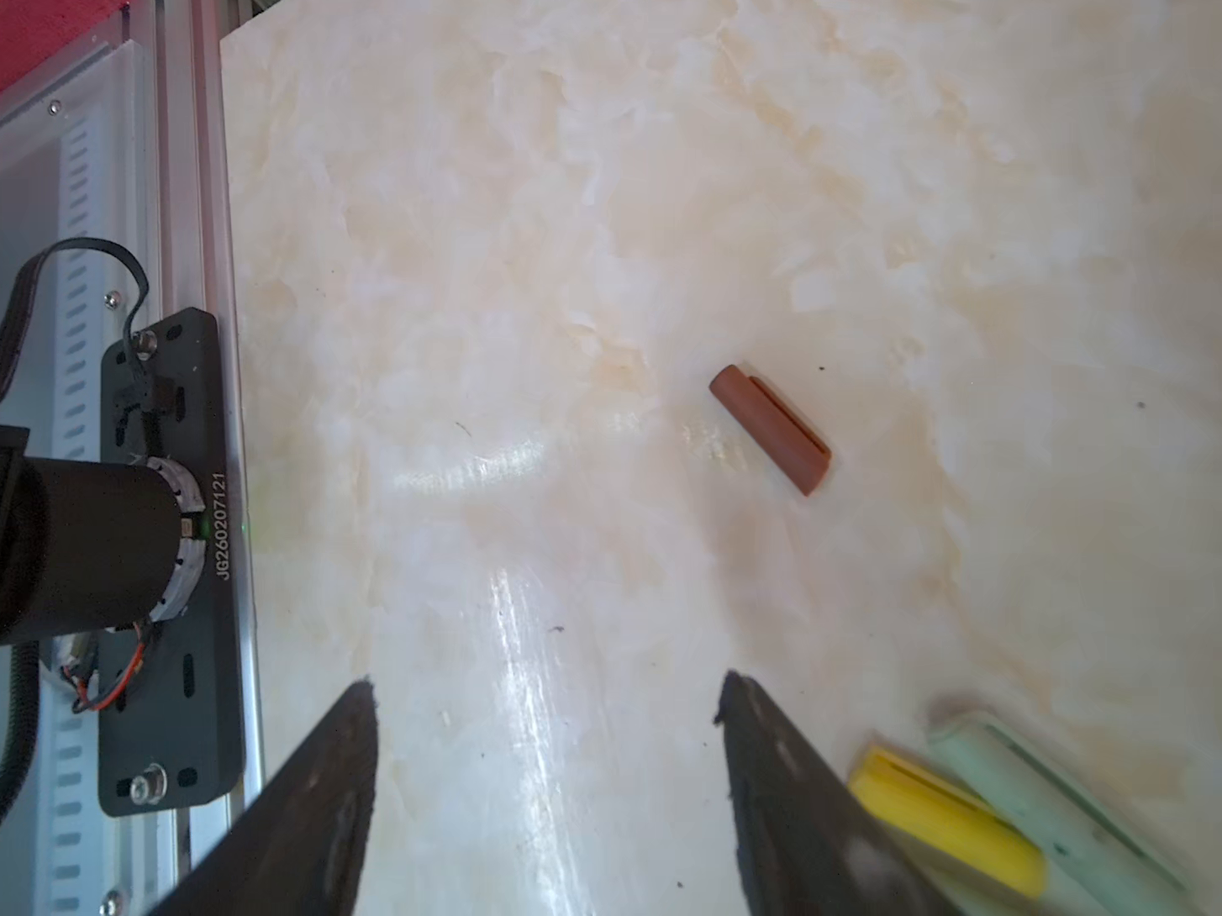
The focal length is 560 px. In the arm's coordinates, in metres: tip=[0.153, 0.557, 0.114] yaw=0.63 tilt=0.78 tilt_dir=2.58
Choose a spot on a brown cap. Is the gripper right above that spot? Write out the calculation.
Brown cap: pixel (771, 429)
Going straight down, the gripper lands at: (643, 625)
Error right in the image ≈ 0.043 m
Error up in the image ≈ 0.055 m
Image right, in the arm's axes = (cos(yaw), sin(yaw)) = (cos(0.63), sin(0.63)) = (0.808, 0.589)
Image up, in the arm's axes = (-sin(yaw), cos(yaw)) = (-0.589, 0.808)
Move = error right × image right + error up × image up = 0.043 × (0.808, 0.589) + 0.055 × (-0.589, 0.808) = (0.002, 0.070) m
Goal = tip + move = (0.153, 0.557) + (0.002, 0.070) = (0.155, 0.627) m
Length of the move = √(0.002² + 0.070²) = 0.070 m
Lined up (within 0.02 m)? 0.070 ≥ 0.02, so no
